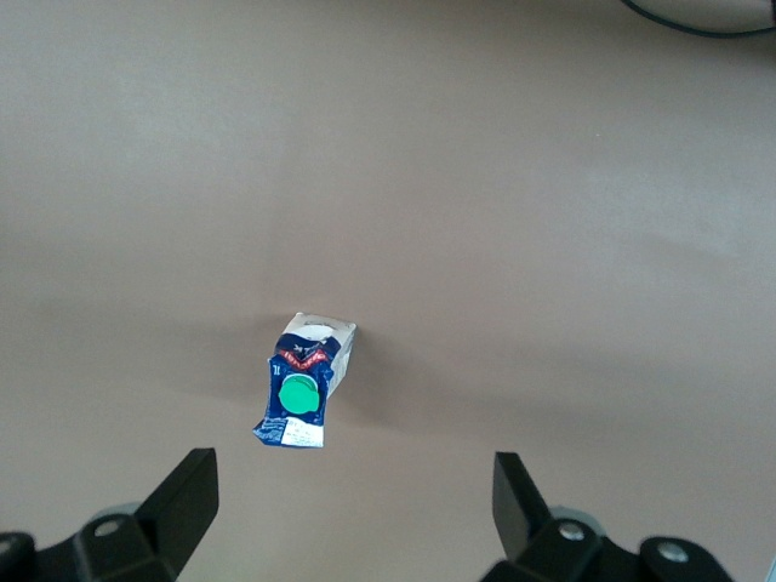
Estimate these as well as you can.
<question>Is the milk at (302, 386) to the gripper's left or to its right?</question>
<answer>left</answer>
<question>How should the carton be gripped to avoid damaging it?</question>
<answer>It should be held gently by its sides, without squeezing hard enough to crush it.</answer>
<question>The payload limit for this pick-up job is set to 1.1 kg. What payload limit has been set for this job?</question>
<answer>1.1 kg</answer>
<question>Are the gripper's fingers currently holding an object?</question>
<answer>No, the gripper's fingers are not holding anything.</answer>
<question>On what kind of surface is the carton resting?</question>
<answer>The carton is resting on a plain, light beige-grey surface.</answer>
